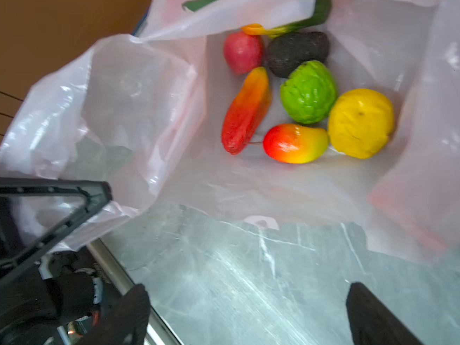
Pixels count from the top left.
I need the gripper to get away from the avocado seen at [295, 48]. In the image, should it go down or up? -> down
From the avocado, is the gripper toward the right or left edge of the image? -> left
If the gripper moves 20 cm forward, will its fingertips undershoot the avocado? Reply YES or NO. -> YES
up or down in the image to move the gripper toward the red apple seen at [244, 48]? -> up
